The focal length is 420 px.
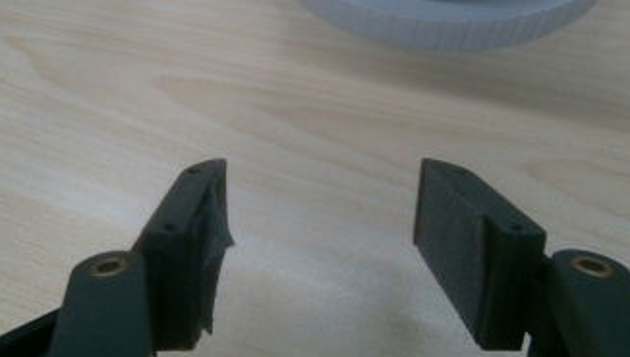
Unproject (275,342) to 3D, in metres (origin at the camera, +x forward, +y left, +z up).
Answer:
(0.121, 0.012, -0.047)

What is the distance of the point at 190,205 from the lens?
0.252 ft

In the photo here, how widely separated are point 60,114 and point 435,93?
151 mm

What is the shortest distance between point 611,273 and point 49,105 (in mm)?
188

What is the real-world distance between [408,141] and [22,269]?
0.455ft

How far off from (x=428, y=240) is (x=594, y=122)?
0.104 metres

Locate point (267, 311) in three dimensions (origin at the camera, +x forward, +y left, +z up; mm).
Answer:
(125, 14, -40)

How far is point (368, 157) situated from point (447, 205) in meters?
0.065

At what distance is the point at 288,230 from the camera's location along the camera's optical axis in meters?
0.138

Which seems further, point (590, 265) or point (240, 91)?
point (240, 91)

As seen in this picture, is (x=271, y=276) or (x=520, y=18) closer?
(x=271, y=276)

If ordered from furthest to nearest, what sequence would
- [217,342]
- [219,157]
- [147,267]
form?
[219,157] > [217,342] > [147,267]

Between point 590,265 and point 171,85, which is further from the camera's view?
point 171,85

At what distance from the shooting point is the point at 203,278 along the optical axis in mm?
77

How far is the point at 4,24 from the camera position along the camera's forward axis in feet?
0.624

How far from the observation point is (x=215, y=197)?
8.9cm

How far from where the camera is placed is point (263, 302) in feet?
0.415

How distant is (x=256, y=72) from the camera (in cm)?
17.2

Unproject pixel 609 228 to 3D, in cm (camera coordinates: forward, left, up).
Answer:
(13.8, -9.2, -1.6)

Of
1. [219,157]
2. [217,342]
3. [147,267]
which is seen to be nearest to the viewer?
[147,267]

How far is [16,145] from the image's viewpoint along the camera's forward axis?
0.507 feet

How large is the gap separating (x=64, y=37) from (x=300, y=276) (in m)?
0.158

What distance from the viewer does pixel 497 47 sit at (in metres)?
0.178
